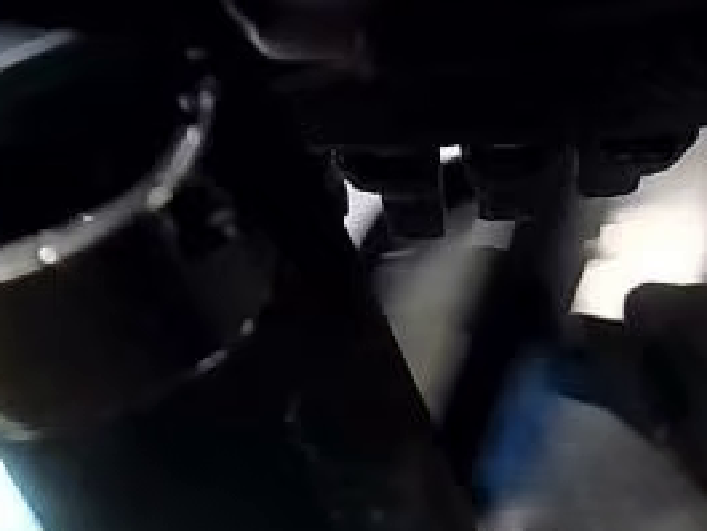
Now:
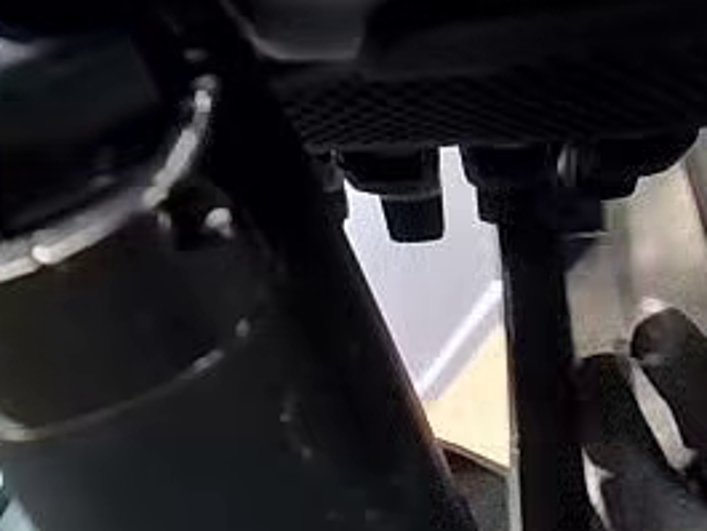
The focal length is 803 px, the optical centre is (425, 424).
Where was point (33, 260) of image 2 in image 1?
on the gripper
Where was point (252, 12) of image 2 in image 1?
on the gripper
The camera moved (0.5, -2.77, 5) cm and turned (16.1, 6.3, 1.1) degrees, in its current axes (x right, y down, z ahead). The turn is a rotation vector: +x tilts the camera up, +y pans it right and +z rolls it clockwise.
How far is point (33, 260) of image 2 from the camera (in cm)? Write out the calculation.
Same point in image 1: it moves with the camera, so can't triangulate
Estimated depth ≈ 4.9 cm
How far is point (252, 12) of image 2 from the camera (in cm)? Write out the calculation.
Same point in image 1: it moves with the camera, so can't triangulate
Estimated depth ≈ 5.2 cm
